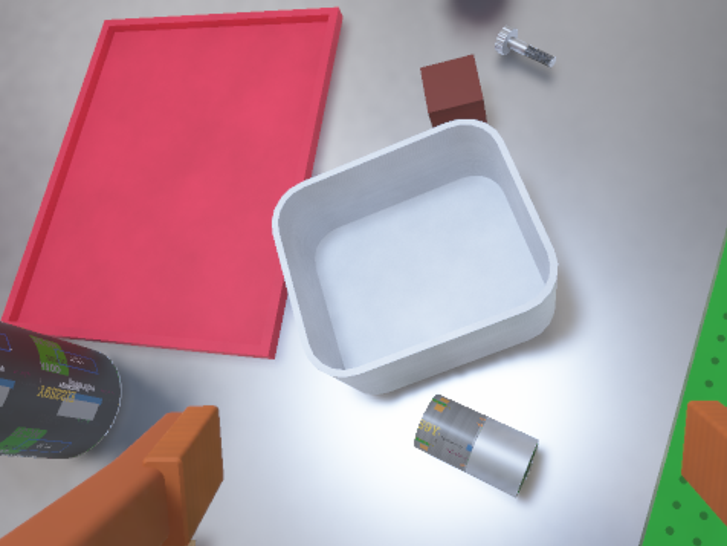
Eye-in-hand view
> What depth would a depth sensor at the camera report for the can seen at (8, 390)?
33.1 cm.
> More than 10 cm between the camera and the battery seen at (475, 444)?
Yes.
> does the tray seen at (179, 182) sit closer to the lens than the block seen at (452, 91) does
No.
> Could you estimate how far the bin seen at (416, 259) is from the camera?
39.0 cm.
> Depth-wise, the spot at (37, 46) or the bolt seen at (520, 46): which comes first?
The bolt seen at (520, 46).
